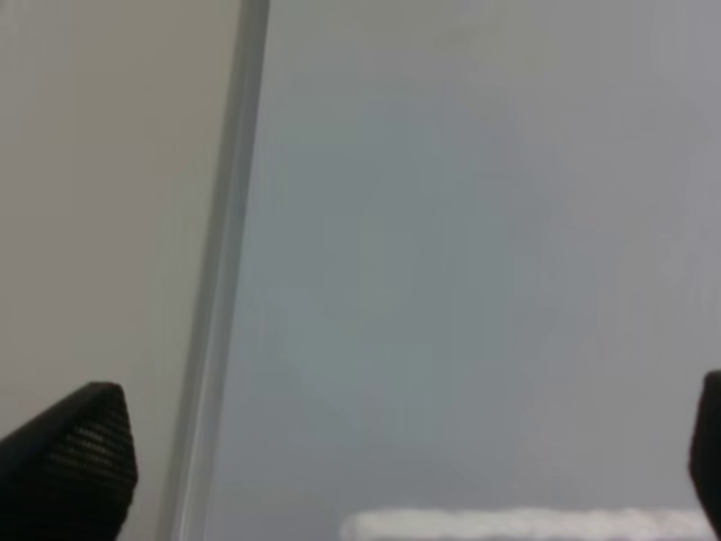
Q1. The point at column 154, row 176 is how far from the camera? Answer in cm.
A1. 47.0 cm

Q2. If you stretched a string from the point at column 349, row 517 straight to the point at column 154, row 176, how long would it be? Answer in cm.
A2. 25.9 cm

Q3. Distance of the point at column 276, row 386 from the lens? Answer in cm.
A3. 40.0 cm

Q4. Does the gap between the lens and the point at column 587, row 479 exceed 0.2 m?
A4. yep

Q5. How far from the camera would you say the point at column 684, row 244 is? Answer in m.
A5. 0.424 m

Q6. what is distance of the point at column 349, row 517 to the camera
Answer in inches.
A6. 14.4 in

